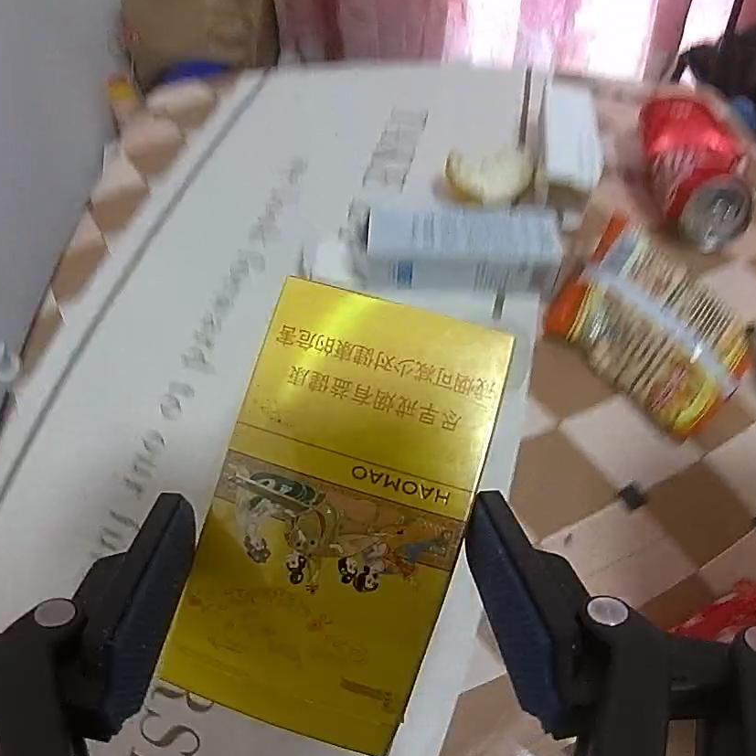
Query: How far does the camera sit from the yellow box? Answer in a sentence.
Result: From the lens, the yellow box is about 112 mm away.
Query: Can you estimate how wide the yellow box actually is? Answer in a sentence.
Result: The true width of the yellow box is 51 mm.
